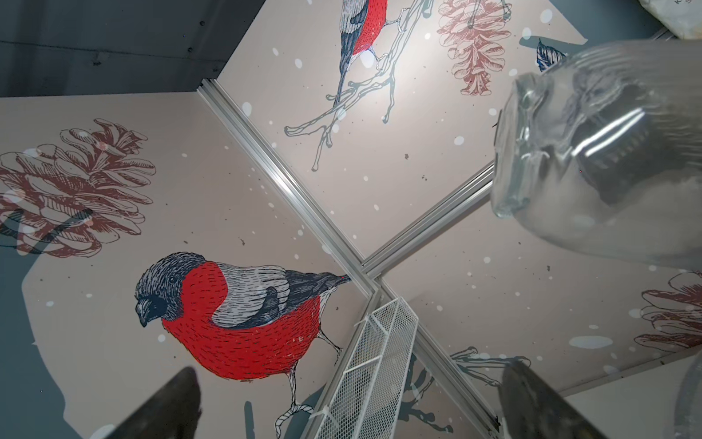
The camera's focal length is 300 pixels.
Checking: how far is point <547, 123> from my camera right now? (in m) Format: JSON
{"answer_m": 0.102}
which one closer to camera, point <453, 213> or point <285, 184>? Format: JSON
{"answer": "point <453, 213>"}
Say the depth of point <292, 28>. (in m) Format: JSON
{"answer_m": 0.583}
